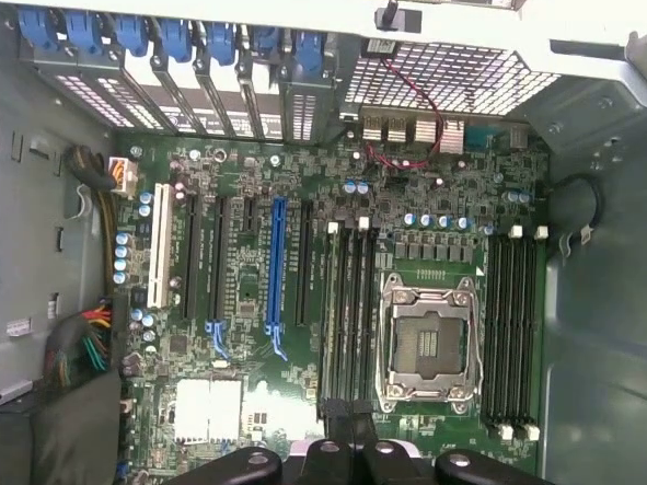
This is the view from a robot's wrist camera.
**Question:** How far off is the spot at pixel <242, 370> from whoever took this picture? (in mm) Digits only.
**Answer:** 310

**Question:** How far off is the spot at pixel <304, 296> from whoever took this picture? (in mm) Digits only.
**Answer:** 313

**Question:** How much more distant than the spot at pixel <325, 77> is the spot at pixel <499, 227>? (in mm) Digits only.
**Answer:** 105

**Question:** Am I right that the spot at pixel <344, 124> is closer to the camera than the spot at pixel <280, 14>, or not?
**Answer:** no

